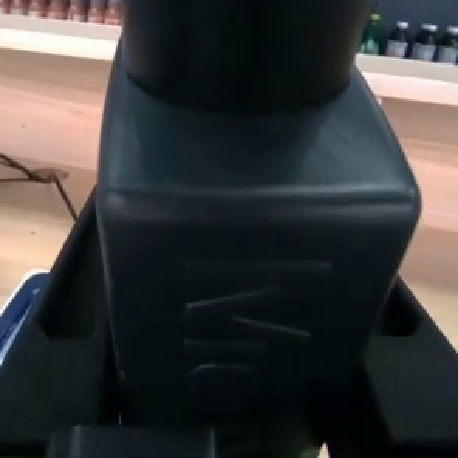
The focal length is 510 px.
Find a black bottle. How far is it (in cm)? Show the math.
Position in the image: (257, 197)
Edge pixels: (98, 177), (412, 177)
Size in the image = 412 - 98 = 314 px
Actual size ≈ 3.6 cm
Distance from the camera = focal length · actual size / size in the image = 510 · 3.6 / 314 = 5.8 cm
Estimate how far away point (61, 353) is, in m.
0.08
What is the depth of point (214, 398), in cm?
7.4
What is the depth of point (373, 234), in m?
0.06
